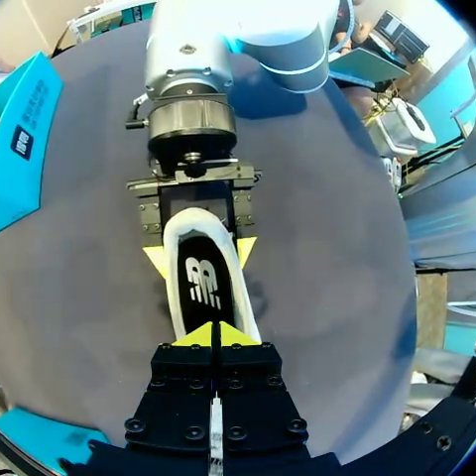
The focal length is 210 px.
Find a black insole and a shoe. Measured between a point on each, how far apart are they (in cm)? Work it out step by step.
Black insole: at (202, 270), depth ≈ 21.8 cm
Shoe: at (206, 290), depth ≈ 21.7 cm
Gap in the image plane ≈ 2.1 cm
Depth gap = 21.8 - 21.7 = 0.1 cm
Total distance = √(gap in the image plane² + depth gap²) = √(2.1² + 0.1²) = 2.1 cm
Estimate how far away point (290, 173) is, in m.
0.28
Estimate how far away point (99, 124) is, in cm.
28.7
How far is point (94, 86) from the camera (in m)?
0.30
